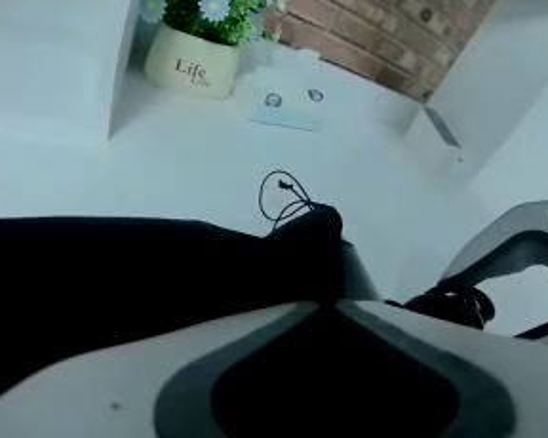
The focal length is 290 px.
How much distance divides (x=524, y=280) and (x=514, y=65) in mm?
472

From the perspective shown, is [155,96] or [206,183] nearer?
[206,183]

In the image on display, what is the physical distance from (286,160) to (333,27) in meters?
0.37

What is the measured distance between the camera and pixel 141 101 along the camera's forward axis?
306 mm

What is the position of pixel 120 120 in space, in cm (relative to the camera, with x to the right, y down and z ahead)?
(-16.0, -9.4, 27.3)

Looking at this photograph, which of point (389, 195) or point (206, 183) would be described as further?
point (389, 195)

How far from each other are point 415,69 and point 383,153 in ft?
1.17

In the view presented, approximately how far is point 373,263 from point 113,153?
0.27 metres

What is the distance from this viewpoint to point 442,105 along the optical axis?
0.62m

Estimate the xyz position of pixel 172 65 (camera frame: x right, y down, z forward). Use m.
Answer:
(-0.133, -0.184, 0.323)

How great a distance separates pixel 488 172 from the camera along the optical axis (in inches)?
21.11

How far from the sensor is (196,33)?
0.31 metres

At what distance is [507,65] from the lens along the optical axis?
1.491 feet

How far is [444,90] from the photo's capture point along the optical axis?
0.61 meters

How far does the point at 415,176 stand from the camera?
488 millimetres

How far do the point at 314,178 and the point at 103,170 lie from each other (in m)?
0.23

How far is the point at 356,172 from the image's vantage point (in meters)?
0.40

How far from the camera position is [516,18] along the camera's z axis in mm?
407

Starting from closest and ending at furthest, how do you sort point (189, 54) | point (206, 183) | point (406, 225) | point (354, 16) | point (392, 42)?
point (206, 183) → point (189, 54) → point (406, 225) → point (354, 16) → point (392, 42)

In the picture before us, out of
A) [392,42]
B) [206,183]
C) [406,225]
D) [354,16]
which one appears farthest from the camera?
[392,42]

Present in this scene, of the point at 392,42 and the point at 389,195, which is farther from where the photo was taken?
the point at 392,42

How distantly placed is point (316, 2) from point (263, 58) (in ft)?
0.60

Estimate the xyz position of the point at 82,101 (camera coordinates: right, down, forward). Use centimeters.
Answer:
(-20.4, -11.1, 26.4)
